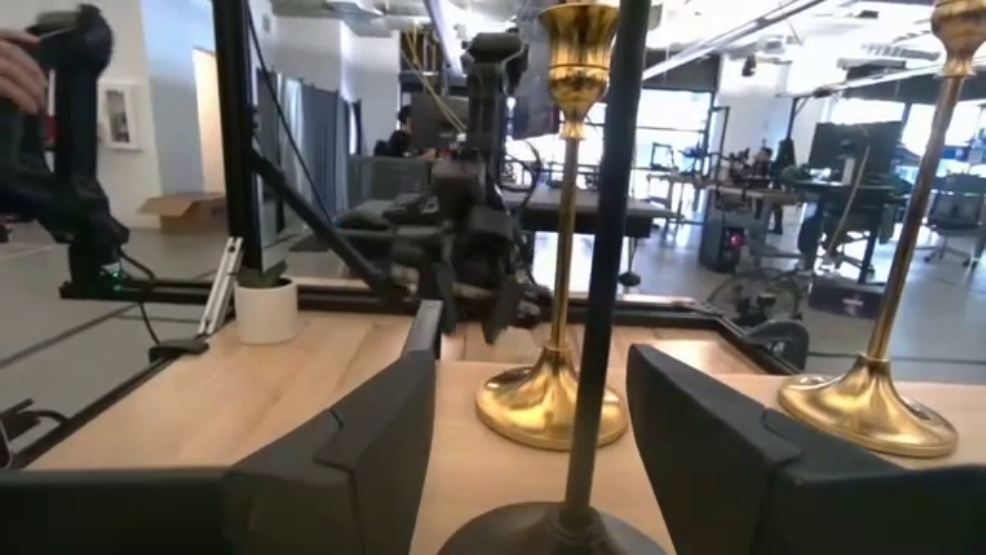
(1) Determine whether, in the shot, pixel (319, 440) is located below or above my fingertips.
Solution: Below.
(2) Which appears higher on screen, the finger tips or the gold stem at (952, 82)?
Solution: The gold stem at (952, 82).
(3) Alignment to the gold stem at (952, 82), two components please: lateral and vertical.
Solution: 0.173 meters to the right; 0.060 meters up.
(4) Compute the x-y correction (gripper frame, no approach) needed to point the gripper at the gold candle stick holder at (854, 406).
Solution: 0.153 meters to the right; 0.075 meters down.
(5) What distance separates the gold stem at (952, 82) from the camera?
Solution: 0.196 meters.
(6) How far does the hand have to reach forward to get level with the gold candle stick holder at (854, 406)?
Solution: 0.093 meters.
